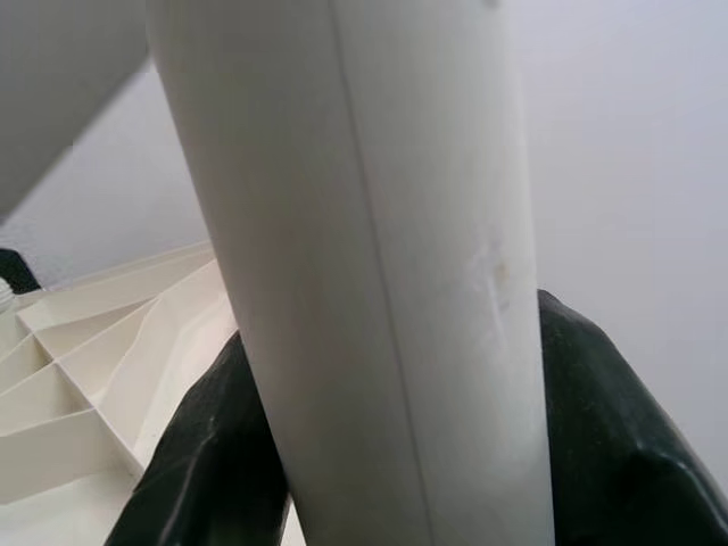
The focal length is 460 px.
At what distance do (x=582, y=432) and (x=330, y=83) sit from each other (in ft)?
0.173

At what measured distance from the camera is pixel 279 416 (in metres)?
0.060

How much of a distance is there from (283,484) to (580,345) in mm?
47

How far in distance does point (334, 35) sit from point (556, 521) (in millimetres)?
67

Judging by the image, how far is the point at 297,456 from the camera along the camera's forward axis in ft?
0.199

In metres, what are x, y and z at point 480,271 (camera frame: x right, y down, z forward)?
(0.014, 0.001, 0.054)

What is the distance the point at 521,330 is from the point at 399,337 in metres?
0.016

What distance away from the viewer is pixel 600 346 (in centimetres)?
6.4

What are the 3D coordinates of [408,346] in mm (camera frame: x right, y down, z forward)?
(5, 9, 53)

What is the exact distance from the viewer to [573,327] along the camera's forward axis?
6.7 cm

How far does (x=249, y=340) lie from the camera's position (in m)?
0.061

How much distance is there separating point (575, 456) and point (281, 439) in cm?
3.8

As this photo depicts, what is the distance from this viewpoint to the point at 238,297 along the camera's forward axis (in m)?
0.060

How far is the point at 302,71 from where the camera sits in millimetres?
53

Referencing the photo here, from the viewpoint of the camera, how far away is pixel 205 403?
63 millimetres

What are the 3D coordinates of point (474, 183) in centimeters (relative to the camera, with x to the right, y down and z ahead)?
(1.3, -1.0, 5.5)

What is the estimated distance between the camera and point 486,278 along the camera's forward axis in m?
0.054

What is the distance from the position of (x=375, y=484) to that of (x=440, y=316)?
23mm
